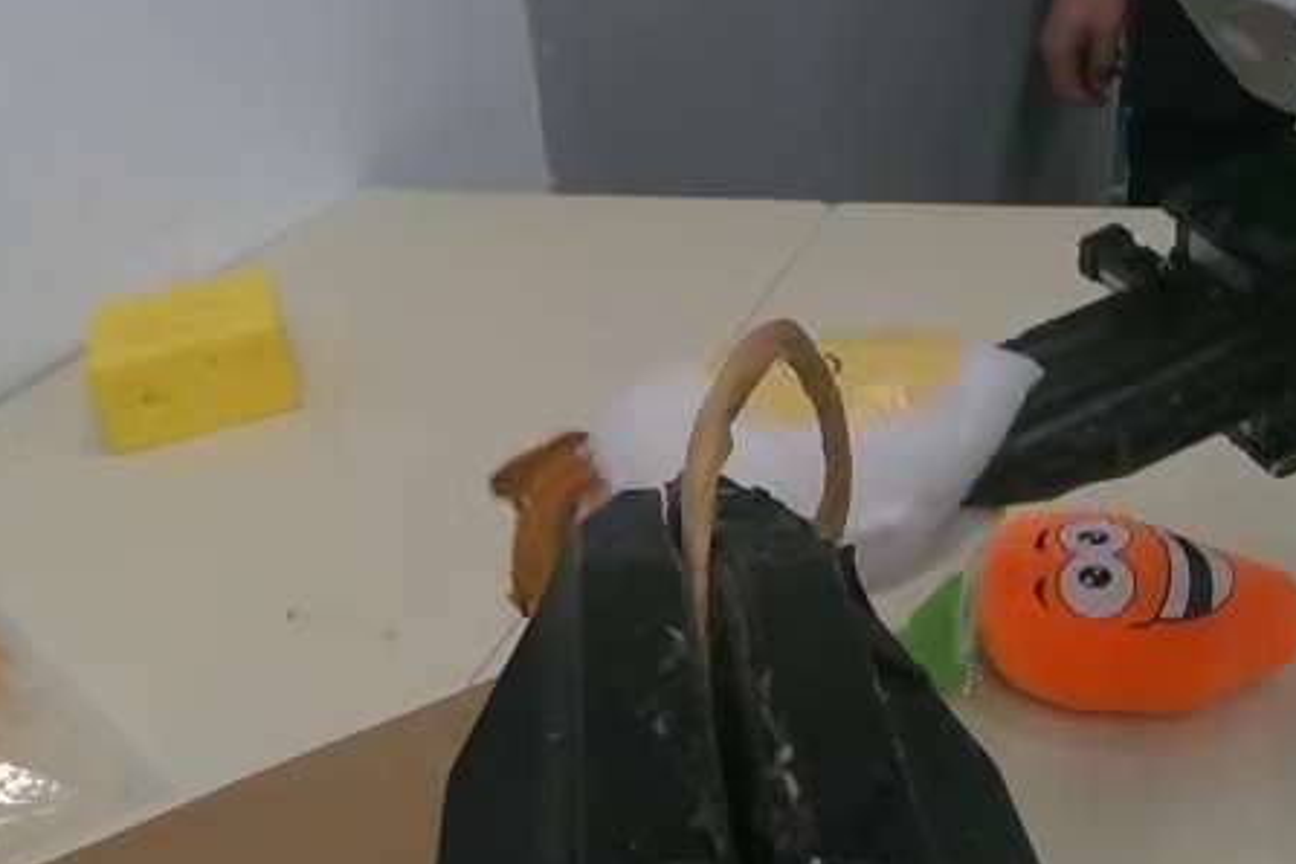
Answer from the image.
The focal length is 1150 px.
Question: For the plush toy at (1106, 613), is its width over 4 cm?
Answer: Yes.

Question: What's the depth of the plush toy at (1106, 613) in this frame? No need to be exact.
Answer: Approximately 0.33 m.

